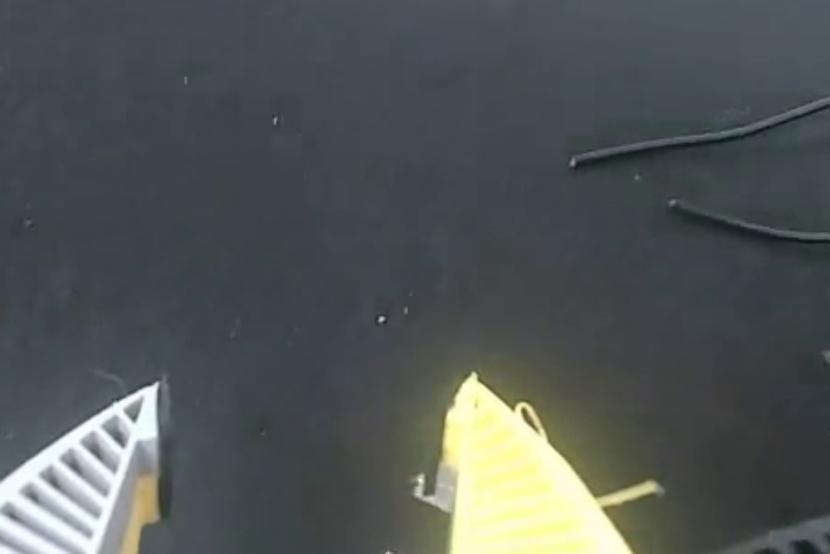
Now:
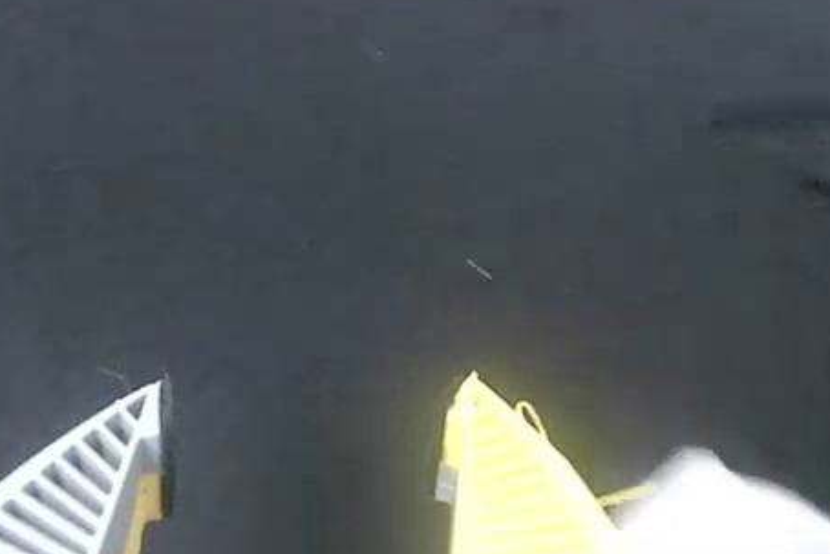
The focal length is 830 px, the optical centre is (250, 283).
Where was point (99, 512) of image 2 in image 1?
on the gripper
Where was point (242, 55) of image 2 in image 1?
[153, 122]
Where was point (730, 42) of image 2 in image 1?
[612, 83]
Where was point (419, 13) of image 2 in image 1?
[321, 73]
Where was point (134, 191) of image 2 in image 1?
[52, 258]
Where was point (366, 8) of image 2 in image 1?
[271, 70]
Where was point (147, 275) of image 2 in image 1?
[67, 339]
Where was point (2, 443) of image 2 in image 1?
out of view
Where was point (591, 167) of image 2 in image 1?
[488, 207]
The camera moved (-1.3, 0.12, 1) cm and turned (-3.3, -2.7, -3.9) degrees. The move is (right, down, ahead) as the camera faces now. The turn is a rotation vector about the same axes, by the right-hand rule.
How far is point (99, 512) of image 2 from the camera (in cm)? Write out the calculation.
In image 1: it moves with the camera, so can't triangulate
Depth by eye ≈ 9.7 cm
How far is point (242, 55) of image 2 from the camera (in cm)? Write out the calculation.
In image 1: (153, 122)
Lens distortion: small
Without the rotation = (153, 122) rotated by (3.3, 2.7, 3.9) degrees = (204, 68)
Parallax in x = 204 − 242 = -38 px
Pixels from centre = 204 − 250 = -46 px
Depth = (focal length × move right − pixels from centre × move ahead) / parallax = (830 × (-1.3) − (-46) × 1) / (-38) = (-1079 − (-46)) / (-38) = -1033 / (-38) = 27.2 cm
